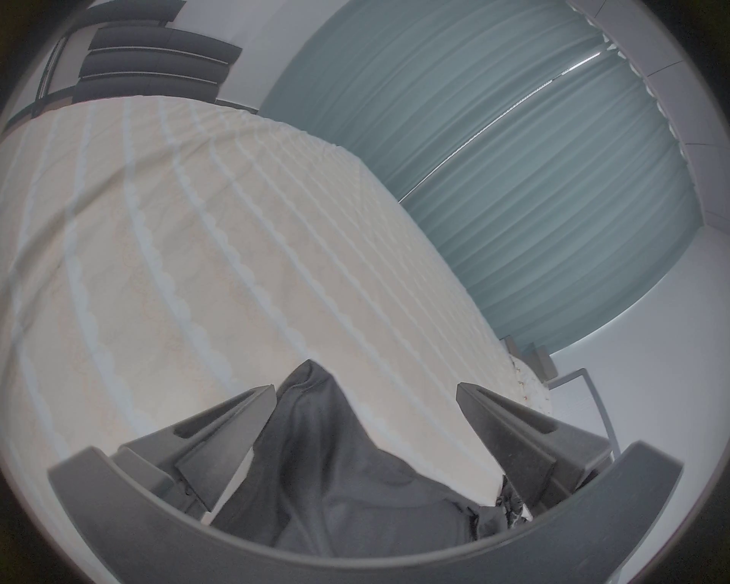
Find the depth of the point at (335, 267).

Looks like 30.7 centimetres.

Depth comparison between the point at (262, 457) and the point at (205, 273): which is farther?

I'd go with the point at (205, 273).

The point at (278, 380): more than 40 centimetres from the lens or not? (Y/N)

N.

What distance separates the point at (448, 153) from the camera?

102.4 centimetres, roughly.

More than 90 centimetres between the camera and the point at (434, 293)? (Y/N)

N.

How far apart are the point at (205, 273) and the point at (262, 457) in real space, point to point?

Straight line: 16.8 centimetres.

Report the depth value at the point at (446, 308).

Depth: 59.3 centimetres.

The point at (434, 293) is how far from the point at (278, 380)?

roughly 51.8 centimetres

